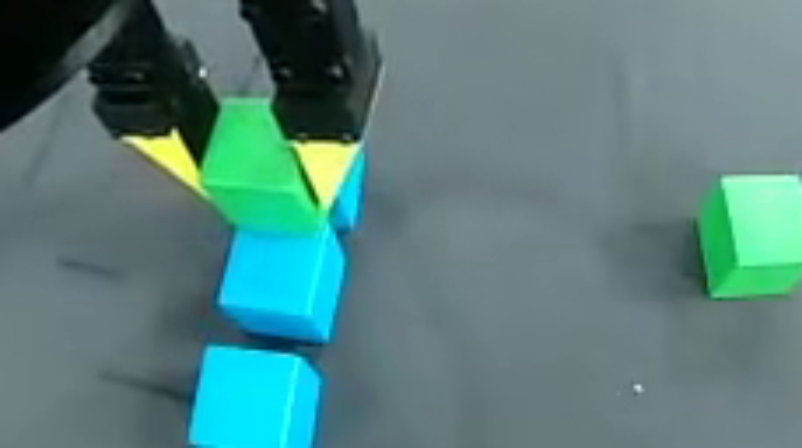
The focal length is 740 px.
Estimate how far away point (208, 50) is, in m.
0.300
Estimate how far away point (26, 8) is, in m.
0.073
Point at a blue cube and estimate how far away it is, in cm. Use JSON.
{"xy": [253, 400], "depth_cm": 20.8}
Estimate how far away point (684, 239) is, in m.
0.237
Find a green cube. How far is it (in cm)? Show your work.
Pixel: (253, 176)
Opposite edges: (221, 115), (277, 228)
Span in pixels = sqrt((277 - 221)**2 + (228 - 115)**2) = 126 px
Real span ~ 3.7 cm
Distance = focal length * real span / span in pixels = 740 * 3.7 / 126 = 21.7 cm
